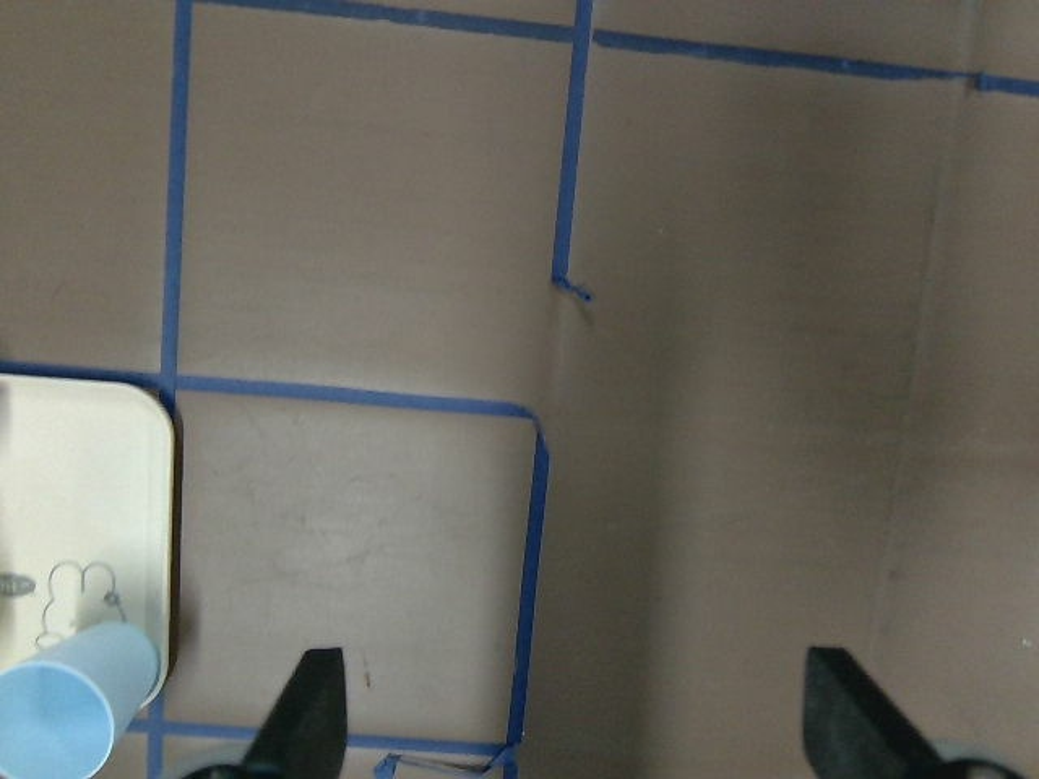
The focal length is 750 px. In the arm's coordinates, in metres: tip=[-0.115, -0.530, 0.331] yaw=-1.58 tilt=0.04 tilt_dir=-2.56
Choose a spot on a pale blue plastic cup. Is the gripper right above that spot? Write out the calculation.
Pale blue plastic cup: pixel (70, 698)
Going straight down, the gripper lands at: (531, 410)
Error right in the picture ≈ -0.281 m
Error up in the picture ≈ -0.161 m
Picture right, in the arm's axes = (cos(yaw), sin(yaw)) = (cos(-1.58), sin(-1.58)) = (-0.009, -1.000)
Picture up, in the arm's axes = (-sin(yaw), cos(yaw)) = (1.000, -0.009)
Move = error right × picture right + error up × picture up = -0.281 × (-0.009, -1.000) + (-0.161) × (1.000, -0.009) = (-0.158, 0.282) m
Goal = tip + move = (-0.115, -0.530) + (-0.158, 0.282) = (-0.273, -0.248) m
Length of the move = √((-0.158)² + 0.282²) = 0.323 m
Lined up (within 0.02 m)? 0.323 ≥ 0.02, so no
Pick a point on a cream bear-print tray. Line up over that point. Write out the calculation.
Cream bear-print tray: pixel (85, 445)
Going straight down, the gripper lands at: (531, 410)
Error right in the picture ≈ -0.290 m
Error up in the picture ≈ -0.018 m
Picture right, in the arm's axes = (cos(yaw), sin(yaw)) = (cos(-1.58), sin(-1.58)) = (-0.009, -1.000)
Picture up, in the arm's axes = (-sin(yaw), cos(yaw)) = (1.000, -0.009)
Move = error right × picture right + error up × picture up = -0.290 × (-0.009, -1.000) + (-0.018) × (1.000, -0.009) = (-0.015, 0.290) m
Goal = tip + move = (-0.115, -0.530) + (-0.015, 0.290) = (-0.130, -0.240) m
Length of the move = √((-0.015)² + 0.290²) = 0.290 m
Lined up before moving (within 0.02 m)? 0.290 ≥ 0.02, so no
